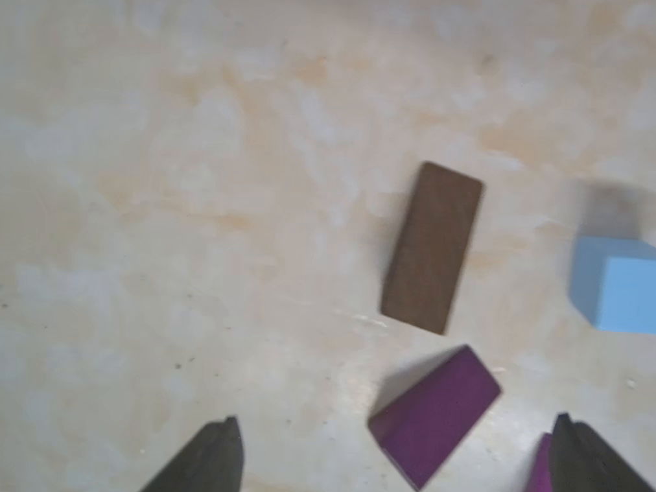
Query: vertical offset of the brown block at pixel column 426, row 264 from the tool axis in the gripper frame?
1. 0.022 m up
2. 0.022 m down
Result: 2.
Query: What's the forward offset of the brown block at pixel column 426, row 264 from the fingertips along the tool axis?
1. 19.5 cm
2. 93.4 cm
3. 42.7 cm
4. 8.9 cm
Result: 4.
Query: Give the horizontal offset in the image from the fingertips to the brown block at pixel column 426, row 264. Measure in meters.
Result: 0.018 m to the right
